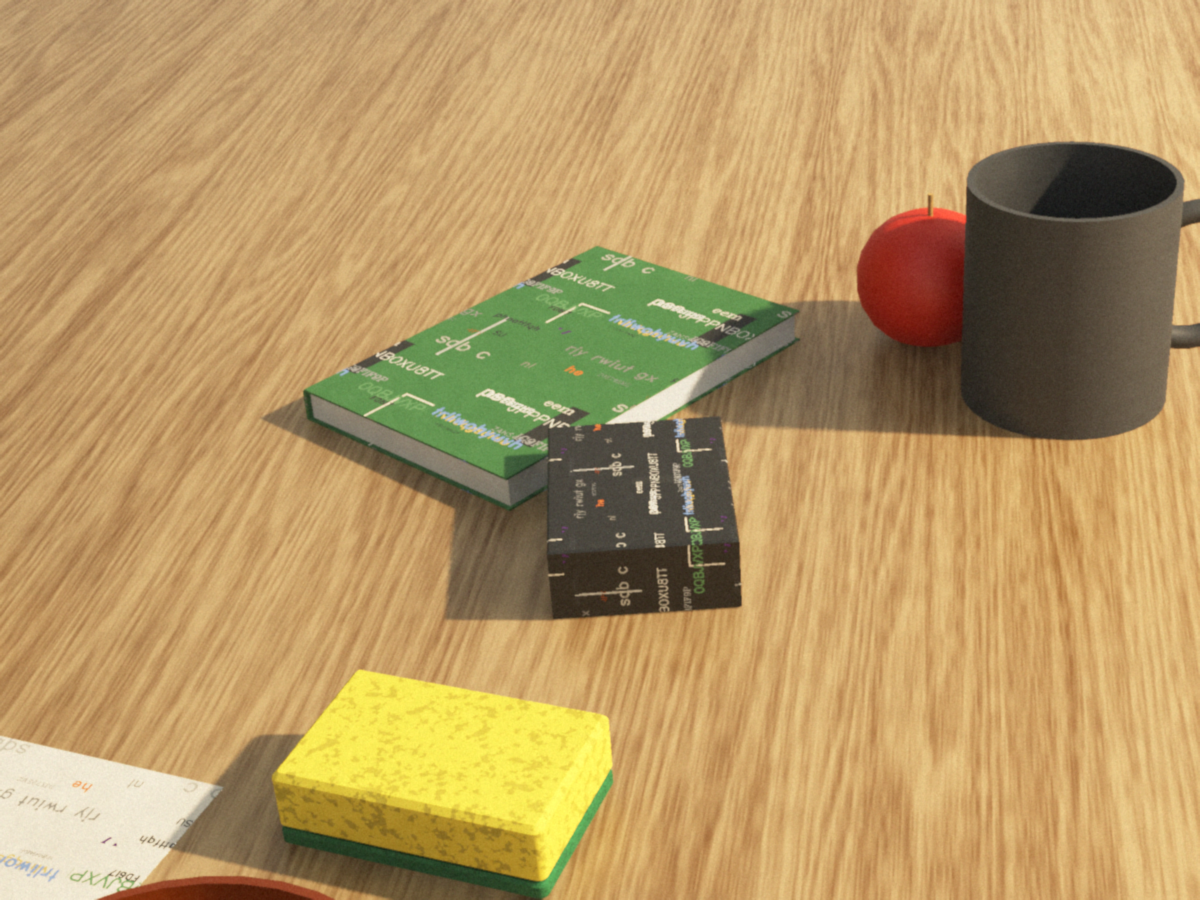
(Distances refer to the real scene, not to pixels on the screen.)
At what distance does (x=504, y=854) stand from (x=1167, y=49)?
2.680ft

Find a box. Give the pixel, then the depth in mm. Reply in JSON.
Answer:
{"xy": [641, 519], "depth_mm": 706}

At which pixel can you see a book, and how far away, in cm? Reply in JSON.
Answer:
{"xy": [548, 369], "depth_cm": 84.5}

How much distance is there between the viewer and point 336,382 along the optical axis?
848mm

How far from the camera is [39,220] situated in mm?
1077

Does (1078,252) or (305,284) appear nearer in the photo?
(1078,252)

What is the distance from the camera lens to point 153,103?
4.062ft

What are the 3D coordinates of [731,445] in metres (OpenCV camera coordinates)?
(0.055, -0.002, 0.807)

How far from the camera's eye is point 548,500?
72.2 cm

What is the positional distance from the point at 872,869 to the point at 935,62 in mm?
736

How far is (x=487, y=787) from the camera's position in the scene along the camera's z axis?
1.911ft

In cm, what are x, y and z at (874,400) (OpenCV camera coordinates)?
(11.8, -2.1, 83.3)

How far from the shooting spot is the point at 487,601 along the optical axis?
71.9 cm

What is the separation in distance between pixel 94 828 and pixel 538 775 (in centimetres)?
14.9

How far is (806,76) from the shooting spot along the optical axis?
119.9 cm

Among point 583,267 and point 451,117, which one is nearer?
point 583,267

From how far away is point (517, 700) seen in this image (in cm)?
61.9

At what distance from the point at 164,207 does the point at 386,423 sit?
33.4 centimetres

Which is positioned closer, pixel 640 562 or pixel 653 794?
pixel 653 794
